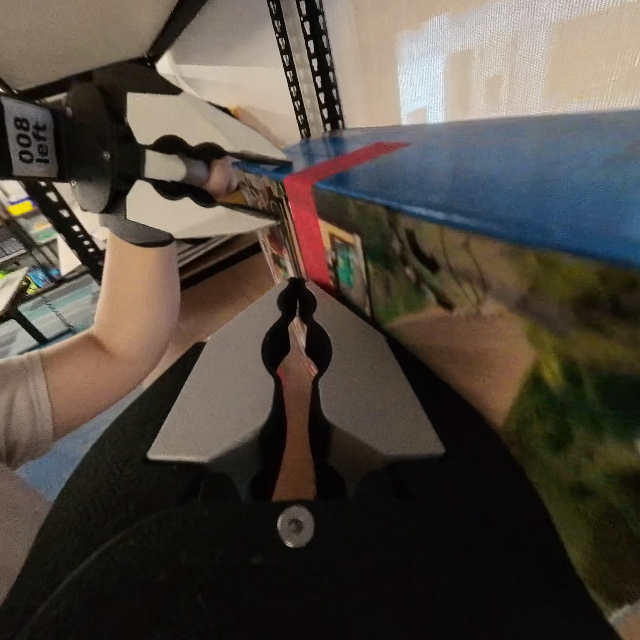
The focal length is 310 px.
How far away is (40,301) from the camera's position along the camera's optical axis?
4434mm

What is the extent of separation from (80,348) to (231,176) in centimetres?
28.0

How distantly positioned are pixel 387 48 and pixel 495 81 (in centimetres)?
20.7

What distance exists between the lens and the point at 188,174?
0.199 meters

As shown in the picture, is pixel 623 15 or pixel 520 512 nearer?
pixel 520 512

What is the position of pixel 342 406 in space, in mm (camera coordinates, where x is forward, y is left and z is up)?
(76, -5, -20)

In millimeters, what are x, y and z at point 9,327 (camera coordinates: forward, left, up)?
(3954, 4196, -90)

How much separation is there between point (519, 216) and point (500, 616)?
0.058m

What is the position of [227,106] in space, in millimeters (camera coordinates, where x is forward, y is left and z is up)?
(1133, 354, 817)

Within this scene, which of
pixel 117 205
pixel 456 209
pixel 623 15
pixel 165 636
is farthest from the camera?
pixel 623 15

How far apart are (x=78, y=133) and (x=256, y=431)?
0.218 m

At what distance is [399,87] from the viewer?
54.3 centimetres

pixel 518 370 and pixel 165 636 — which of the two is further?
pixel 518 370

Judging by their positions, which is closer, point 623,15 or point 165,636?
point 165,636

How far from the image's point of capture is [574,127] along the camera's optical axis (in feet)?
0.275

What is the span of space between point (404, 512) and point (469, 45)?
1.919 feet

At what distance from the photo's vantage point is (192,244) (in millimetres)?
728

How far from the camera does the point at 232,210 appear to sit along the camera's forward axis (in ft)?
0.478

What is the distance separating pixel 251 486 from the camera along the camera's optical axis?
298mm

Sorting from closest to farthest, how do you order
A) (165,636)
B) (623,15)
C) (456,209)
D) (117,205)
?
(165,636)
(456,209)
(117,205)
(623,15)

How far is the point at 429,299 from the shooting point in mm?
75

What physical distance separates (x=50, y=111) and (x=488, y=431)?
0.897 feet

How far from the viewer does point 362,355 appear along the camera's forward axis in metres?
0.092
